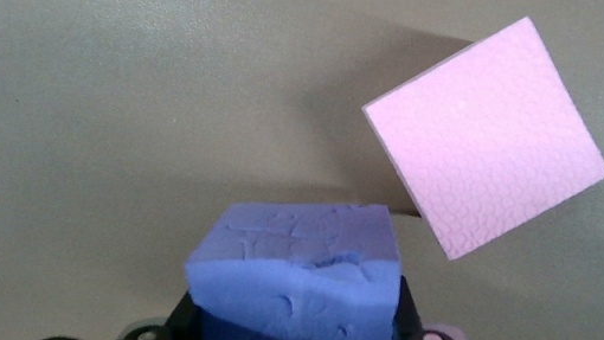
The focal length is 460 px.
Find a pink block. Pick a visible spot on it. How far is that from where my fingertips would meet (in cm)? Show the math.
Where the fingertips would meet: at (301, 311), depth ≈ 16.4 cm
Pink block: at (488, 143), depth ≈ 14.9 cm
Forward = object depth - fingertip depth = 14.9 - 16.4 = -1.5 cm
Right of the fingertips ≈ 6.2 cm
Down from the fingertips ≈ -6.0 cm
Distance = √(forward² + right² + down²) = √((-1.5)² + 6.2² + (-6.0)²) = 8.8 cm
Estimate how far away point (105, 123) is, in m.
0.216
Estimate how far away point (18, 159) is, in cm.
21.9
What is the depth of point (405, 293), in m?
0.143
